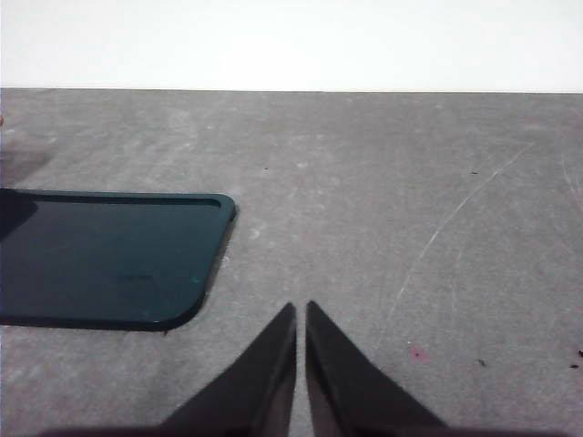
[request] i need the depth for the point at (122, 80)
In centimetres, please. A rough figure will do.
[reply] 70 centimetres
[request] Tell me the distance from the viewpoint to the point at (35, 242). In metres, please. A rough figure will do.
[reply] 0.34 metres
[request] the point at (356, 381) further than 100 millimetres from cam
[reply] no
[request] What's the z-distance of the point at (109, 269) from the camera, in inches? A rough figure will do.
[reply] 12 inches
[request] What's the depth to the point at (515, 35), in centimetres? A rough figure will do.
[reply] 61 centimetres
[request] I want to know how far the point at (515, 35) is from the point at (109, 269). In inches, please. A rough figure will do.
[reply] 25 inches
